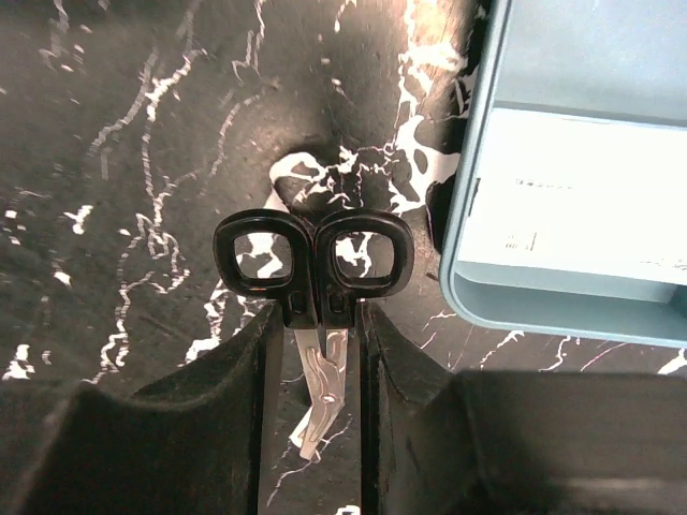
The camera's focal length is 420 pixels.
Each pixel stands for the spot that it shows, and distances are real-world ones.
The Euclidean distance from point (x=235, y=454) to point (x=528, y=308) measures 13.7 centimetres.
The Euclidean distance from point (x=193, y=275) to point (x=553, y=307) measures 15.5 centimetres.
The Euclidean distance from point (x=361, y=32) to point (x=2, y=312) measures 21.3 centimetres.
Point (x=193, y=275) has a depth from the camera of 19.1 centimetres.
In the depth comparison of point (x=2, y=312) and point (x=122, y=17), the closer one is point (x=122, y=17).
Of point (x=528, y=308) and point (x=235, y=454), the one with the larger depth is point (x=528, y=308).
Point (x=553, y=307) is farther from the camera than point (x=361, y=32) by 2.6 centimetres.
